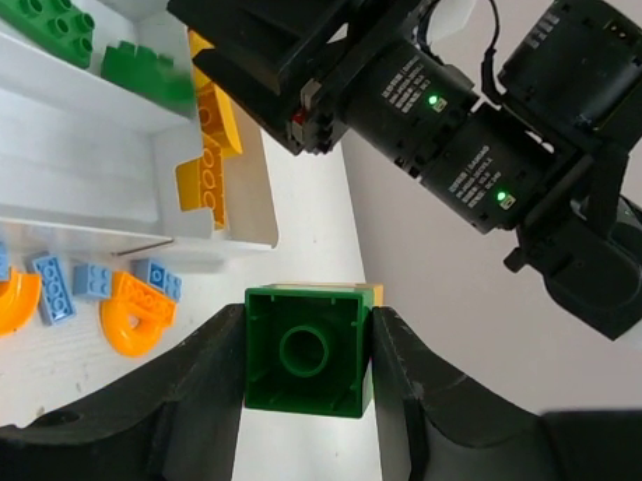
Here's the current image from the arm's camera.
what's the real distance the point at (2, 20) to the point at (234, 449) 0.247 m
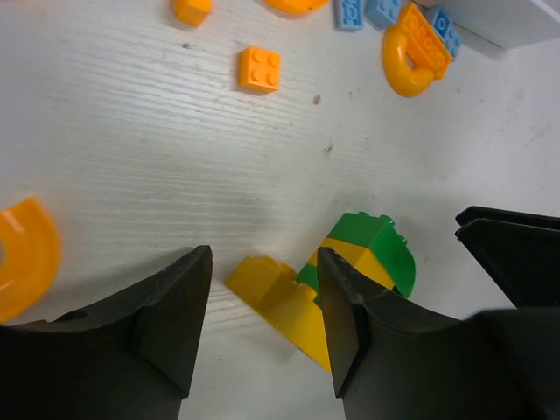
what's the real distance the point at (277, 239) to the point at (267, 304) 0.040 m
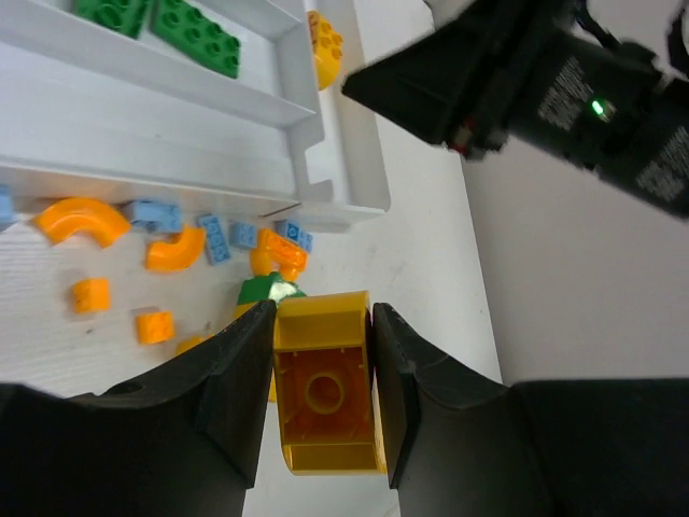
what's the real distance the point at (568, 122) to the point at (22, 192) 0.262 m
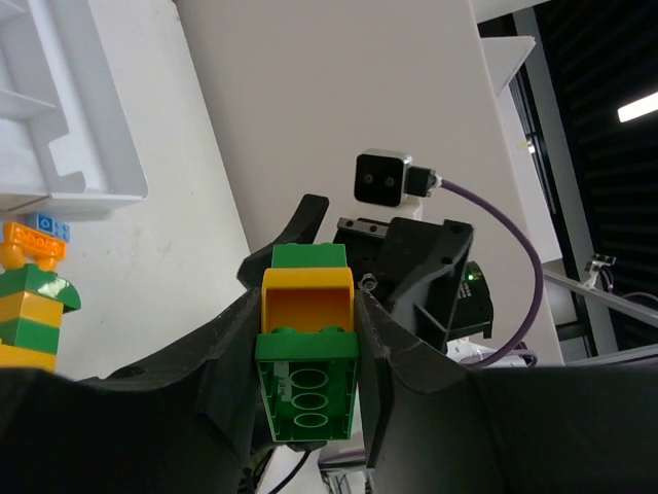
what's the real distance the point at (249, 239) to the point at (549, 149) 3.524 m
